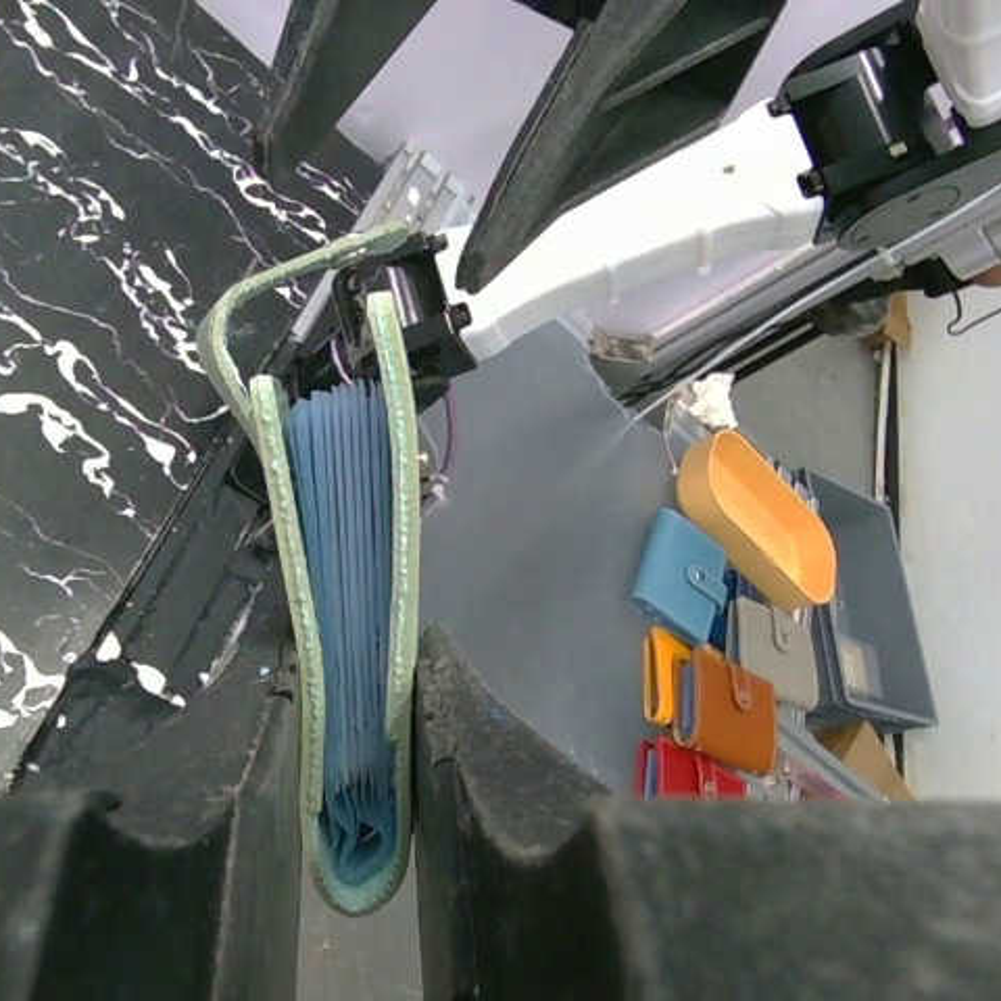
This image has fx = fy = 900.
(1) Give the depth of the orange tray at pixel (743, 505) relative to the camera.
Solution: 82 centimeters
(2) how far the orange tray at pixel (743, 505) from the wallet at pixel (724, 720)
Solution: 21 centimeters
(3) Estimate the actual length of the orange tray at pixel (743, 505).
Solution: 20 centimeters
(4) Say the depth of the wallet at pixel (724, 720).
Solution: 70 centimeters
